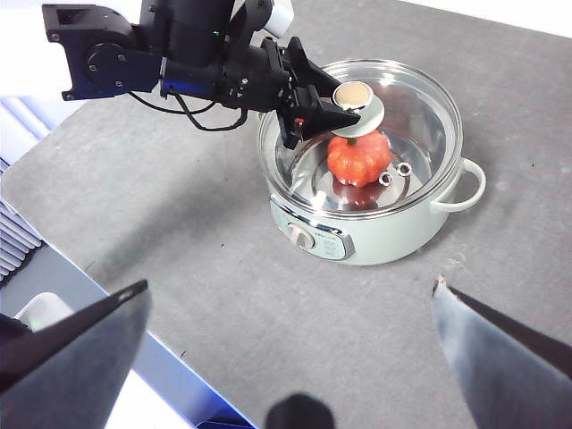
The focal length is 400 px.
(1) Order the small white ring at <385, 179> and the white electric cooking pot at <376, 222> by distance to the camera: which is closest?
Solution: white electric cooking pot
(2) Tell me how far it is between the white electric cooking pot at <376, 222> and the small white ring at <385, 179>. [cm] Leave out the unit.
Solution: 13.5
